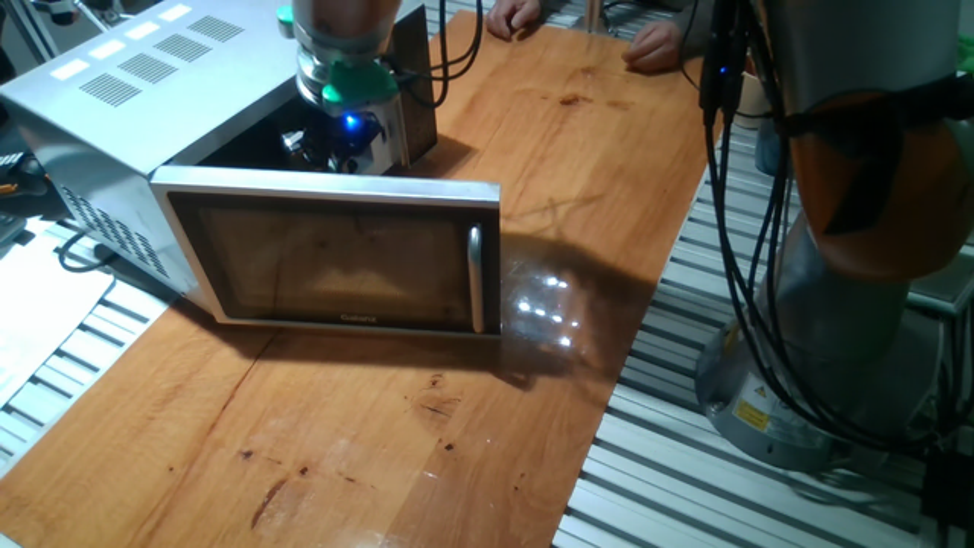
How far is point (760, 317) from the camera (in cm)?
69.6
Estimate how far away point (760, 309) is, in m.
0.70
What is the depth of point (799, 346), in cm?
66.0
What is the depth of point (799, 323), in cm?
65.9
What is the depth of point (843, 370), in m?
0.65
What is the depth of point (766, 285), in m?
0.70
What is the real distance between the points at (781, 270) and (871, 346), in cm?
10.5
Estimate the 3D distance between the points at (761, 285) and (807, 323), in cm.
6.5
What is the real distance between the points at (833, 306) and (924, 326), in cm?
8.4
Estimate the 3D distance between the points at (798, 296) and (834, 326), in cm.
4.2
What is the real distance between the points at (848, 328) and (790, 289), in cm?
6.1
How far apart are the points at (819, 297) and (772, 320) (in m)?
0.05
